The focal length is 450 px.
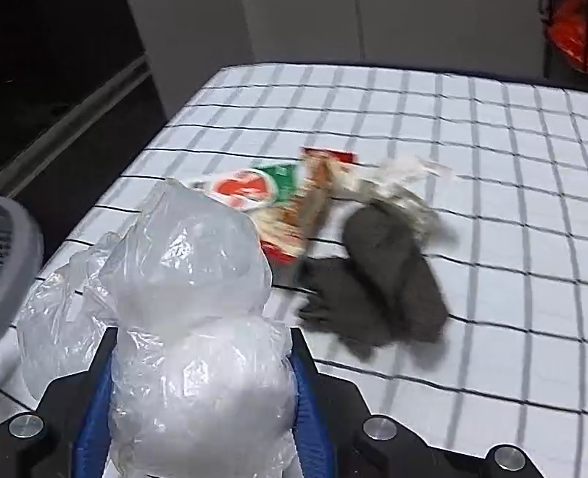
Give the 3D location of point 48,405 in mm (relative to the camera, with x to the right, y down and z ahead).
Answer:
(-49, 35, 77)

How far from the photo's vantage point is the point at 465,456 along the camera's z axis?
79 mm

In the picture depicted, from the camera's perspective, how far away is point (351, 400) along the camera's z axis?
93 mm

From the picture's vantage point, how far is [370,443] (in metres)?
0.076

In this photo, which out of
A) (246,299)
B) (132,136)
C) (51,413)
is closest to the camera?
(51,413)

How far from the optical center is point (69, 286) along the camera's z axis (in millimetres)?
114

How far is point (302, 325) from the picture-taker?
26.7cm

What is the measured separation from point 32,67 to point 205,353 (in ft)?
2.278

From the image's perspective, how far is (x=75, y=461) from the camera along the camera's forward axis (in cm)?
6.4

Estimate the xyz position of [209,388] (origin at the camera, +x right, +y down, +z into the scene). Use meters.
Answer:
(-0.019, 0.035, 0.098)

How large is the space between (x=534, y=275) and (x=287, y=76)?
0.370 metres

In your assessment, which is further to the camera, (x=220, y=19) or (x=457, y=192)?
(x=220, y=19)

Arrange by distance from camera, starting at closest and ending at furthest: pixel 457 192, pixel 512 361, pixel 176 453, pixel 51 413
pixel 51 413 < pixel 176 453 < pixel 512 361 < pixel 457 192

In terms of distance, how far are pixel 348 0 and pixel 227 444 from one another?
1252 millimetres

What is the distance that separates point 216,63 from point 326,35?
34.3cm

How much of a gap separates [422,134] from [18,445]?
406mm

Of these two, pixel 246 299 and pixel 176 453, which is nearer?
pixel 176 453

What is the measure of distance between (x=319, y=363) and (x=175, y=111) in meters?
0.884

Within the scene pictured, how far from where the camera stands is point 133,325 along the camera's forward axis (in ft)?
0.373

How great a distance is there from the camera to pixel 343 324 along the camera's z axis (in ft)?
0.820

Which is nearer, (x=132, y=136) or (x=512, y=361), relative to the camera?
(x=512, y=361)

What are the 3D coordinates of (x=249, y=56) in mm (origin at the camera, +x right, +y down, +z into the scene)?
(-123, -569, 1305)

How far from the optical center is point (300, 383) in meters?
0.104
